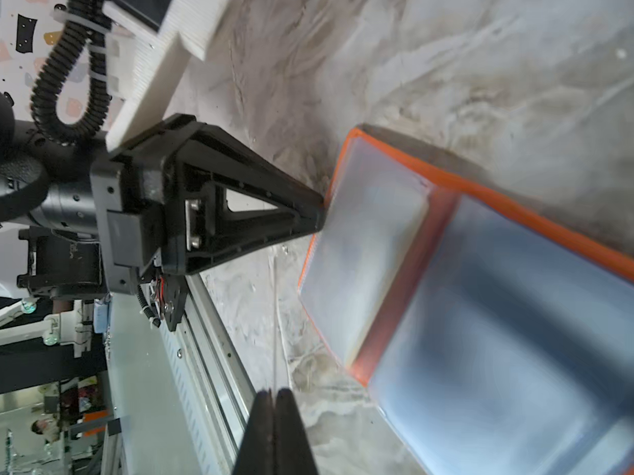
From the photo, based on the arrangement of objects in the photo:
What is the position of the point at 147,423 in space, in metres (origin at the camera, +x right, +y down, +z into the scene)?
(-0.260, 0.266, 0.515)

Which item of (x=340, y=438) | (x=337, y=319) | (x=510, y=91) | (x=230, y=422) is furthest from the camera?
(x=230, y=422)

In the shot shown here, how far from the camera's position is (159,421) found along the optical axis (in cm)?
46.4

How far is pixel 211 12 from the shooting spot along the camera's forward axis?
0.131 m

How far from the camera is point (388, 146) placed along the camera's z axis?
0.536 ft

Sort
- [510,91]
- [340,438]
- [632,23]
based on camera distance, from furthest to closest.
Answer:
[340,438] > [510,91] > [632,23]

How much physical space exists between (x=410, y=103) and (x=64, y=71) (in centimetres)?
15.5

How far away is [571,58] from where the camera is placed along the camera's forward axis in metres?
0.113

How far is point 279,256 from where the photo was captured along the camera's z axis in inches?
9.37

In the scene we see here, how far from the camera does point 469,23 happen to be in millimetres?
135

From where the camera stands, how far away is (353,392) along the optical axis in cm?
19.0

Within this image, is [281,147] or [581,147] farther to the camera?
[281,147]

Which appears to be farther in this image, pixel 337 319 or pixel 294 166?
pixel 294 166

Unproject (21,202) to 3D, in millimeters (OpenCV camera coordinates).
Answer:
(-142, -15, 148)

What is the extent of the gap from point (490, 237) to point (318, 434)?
5.90 inches

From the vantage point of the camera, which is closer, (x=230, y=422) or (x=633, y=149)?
(x=633, y=149)

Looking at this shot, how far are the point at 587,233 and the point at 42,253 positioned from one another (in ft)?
1.388

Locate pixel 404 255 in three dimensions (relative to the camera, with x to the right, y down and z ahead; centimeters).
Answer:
(3.5, 0.6, 14.8)

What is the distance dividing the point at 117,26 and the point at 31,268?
0.290m

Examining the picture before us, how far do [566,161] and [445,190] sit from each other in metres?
0.037

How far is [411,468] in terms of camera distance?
0.164 m

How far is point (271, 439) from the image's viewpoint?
3.01 inches

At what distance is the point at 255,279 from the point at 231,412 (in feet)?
0.393
